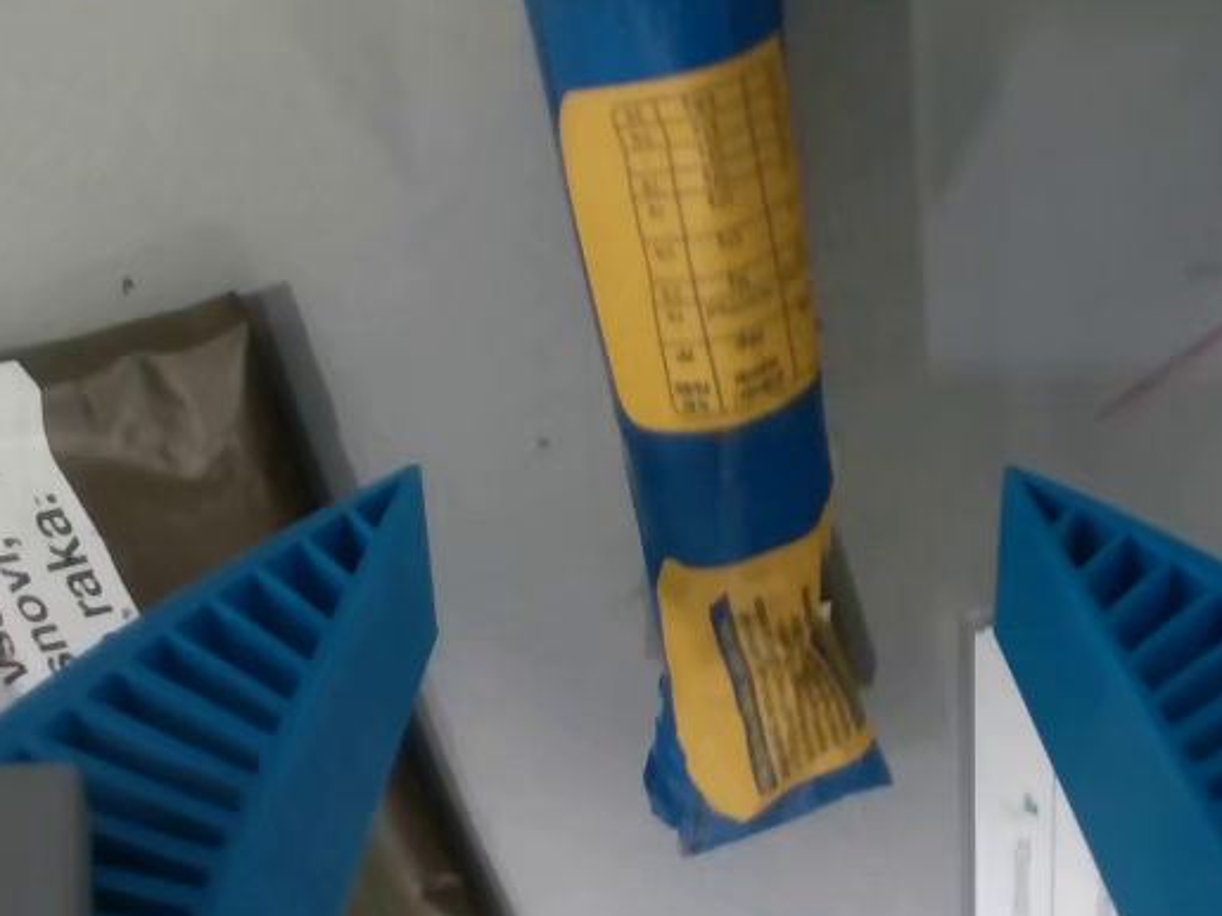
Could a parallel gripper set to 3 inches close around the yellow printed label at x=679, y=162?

yep

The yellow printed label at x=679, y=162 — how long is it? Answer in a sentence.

The estimated length of the yellow printed label at x=679, y=162 is 1.9 inches.

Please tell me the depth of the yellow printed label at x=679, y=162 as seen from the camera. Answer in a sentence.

From the look of it, the yellow printed label at x=679, y=162 is 7.4 inches from the camera.

